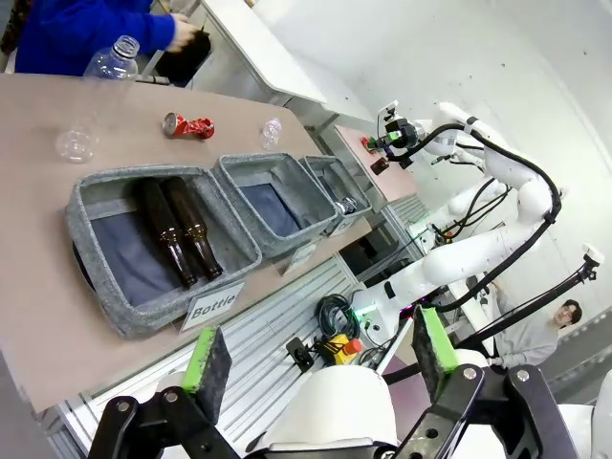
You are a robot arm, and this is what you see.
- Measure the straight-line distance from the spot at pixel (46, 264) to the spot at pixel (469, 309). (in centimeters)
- about 222.5 cm
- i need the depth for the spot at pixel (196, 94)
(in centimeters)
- about 90.2 cm
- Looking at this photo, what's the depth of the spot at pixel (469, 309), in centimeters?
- about 204.6 cm
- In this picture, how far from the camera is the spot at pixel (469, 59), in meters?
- about 3.023 m
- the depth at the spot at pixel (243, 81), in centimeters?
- about 229.2 cm
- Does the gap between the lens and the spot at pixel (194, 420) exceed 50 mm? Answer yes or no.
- yes
